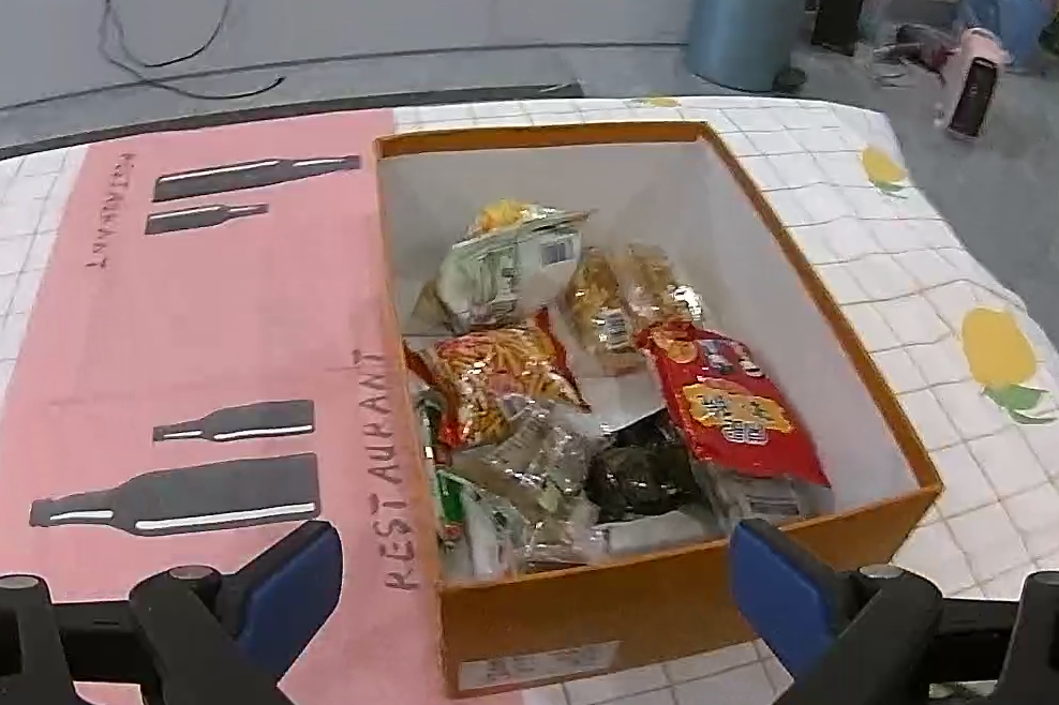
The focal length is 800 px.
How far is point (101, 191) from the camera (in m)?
0.574
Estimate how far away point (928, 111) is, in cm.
161.6
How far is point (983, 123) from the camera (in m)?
1.615
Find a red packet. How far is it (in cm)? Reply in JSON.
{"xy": [735, 417], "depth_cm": 37.8}
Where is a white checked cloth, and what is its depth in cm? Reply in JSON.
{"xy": [993, 315], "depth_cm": 52.4}
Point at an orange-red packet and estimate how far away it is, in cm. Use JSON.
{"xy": [500, 379], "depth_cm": 40.9}
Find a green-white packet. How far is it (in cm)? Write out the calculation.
Location: (510, 261)
Edges: (439, 301), (583, 241)
Apparent size = sqrt((583 - 439)^2 + (301 - 241)^2) = 156 px
Actual size: about 8.8 cm
Distance = focal length * actual size / apparent size = 800 * 8.8 / 156 = 45.1 cm
